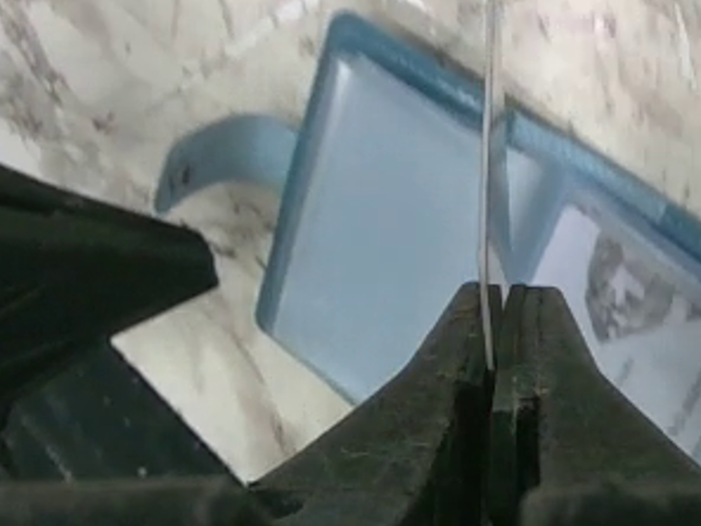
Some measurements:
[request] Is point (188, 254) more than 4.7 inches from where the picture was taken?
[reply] Yes.
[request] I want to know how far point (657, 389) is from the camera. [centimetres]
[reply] 21.3
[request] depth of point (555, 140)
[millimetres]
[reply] 234
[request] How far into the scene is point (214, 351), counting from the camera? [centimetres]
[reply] 36.0
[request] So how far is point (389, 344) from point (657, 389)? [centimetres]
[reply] 8.4
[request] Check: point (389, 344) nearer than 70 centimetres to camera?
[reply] Yes.
